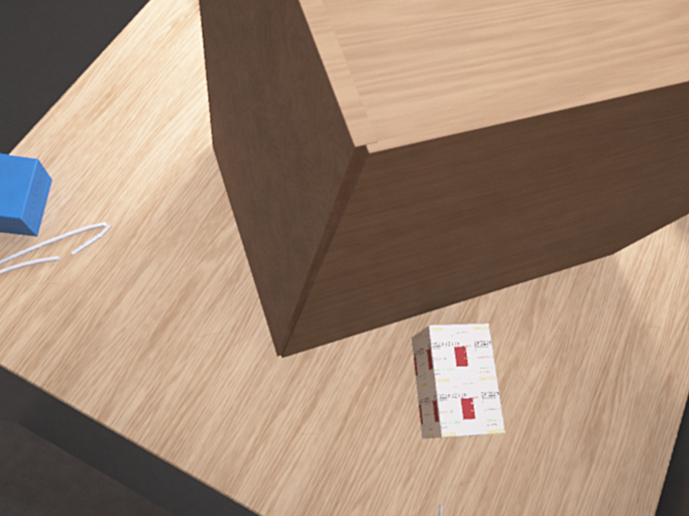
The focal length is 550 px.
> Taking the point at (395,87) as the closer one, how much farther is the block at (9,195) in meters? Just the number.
0.379
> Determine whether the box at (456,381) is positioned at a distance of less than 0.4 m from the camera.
no
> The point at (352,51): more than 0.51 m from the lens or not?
no
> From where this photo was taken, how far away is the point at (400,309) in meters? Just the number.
0.594
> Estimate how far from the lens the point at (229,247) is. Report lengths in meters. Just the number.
0.674
